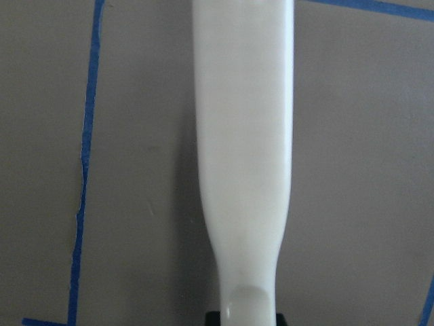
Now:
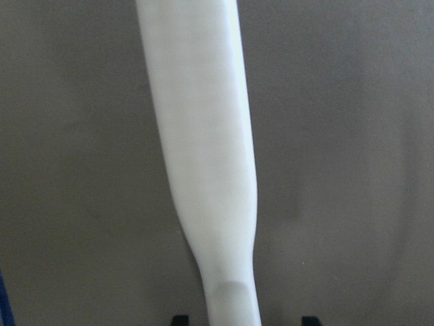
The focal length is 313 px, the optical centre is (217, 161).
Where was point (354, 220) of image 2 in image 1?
[292, 242]
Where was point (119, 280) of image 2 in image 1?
[150, 240]
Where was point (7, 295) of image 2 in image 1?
[82, 231]
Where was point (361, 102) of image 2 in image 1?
[312, 178]
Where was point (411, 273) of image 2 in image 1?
[318, 282]
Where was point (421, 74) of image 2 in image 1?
[348, 171]
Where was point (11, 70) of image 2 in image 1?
[128, 110]
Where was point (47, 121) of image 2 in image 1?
[139, 141]
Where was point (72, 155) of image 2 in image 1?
[146, 163]
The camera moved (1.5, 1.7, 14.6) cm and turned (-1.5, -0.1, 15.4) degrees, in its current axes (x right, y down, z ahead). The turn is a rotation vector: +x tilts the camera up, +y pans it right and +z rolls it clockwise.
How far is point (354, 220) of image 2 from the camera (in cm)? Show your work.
In image 1: (292, 242)
Lens distortion: small
Corrected for the turn = (292, 242) rotated by (1.5, 0.1, -15.4) degrees = (310, 211)
Parallax in x = 310 − 354 = -44 px
Pixels from centre = 310 − 217 = 93 px
Depth = (focal length × move right − pixels from centre × move ahead) / parallax = (313 × 1.5 − 93 × 14.6) / (-44) = (469.5 − 1357.8) / (-44) = -888.3 / (-44) = 20.2 cm
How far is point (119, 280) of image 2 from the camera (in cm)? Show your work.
In image 1: (150, 240)
Lens distortion: small
Corrected for the turn = (150, 240) rotated by (1.5, 0.1, -15.4) degrees = (173, 246)
Parallax in x = 173 − 119 = 54 px
Pixels from centre = 173 − 217 = -44 px
Depth = (focal length × move right − pixels from centre × move ahead) / parallax = (313 × 1.5 − (-44) × 14.6) / 54 = (469.5 − (-642.4)) / 54 = 1111.9 / 54 = 20.6 cm
